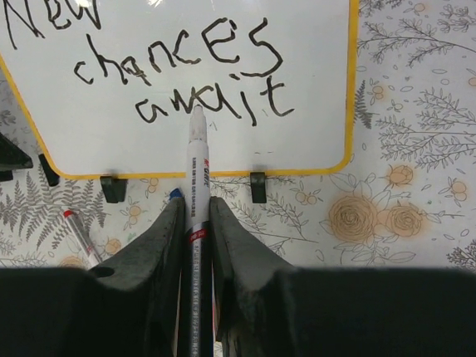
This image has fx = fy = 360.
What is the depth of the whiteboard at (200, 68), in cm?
30.5
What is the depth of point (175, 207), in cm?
12.9
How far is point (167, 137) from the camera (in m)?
0.331
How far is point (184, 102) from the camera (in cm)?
30.6
